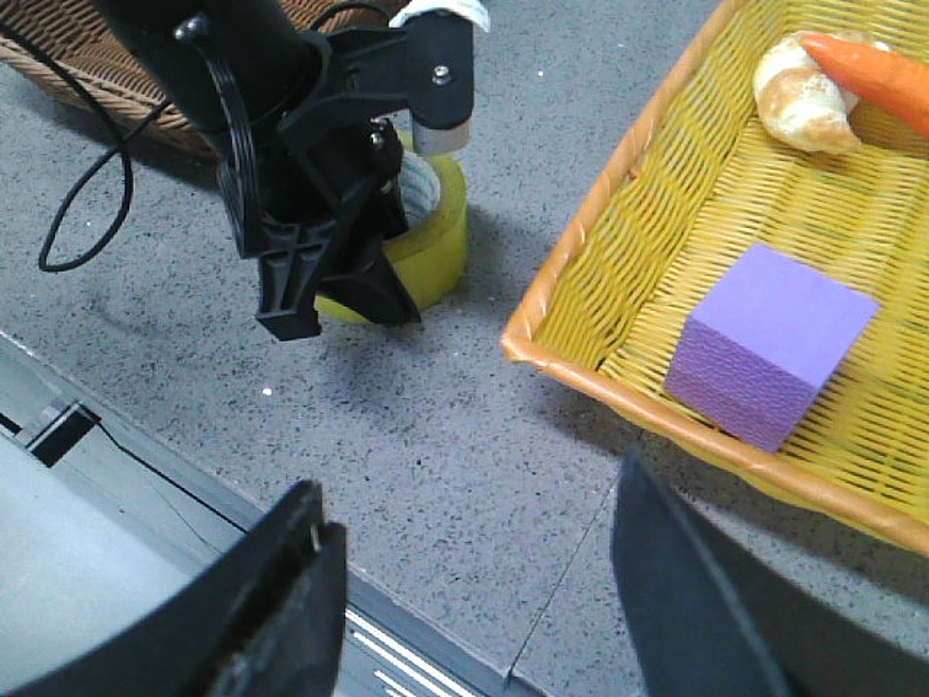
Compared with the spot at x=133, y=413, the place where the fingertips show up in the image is lower.
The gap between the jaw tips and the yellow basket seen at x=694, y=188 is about 14.2 inches.
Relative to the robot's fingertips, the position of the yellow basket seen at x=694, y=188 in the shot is higher.
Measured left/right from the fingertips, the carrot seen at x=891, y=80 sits 9.5 inches to the right.
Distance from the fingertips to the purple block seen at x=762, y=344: 8.8 inches.
